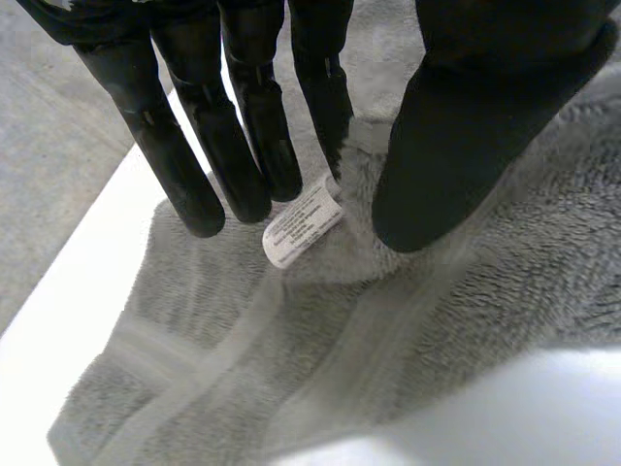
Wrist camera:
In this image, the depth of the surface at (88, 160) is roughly 58.0cm.
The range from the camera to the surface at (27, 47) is 51.7cm.
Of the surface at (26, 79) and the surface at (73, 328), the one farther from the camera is the surface at (26, 79).
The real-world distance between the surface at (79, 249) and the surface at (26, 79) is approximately 24.4cm.
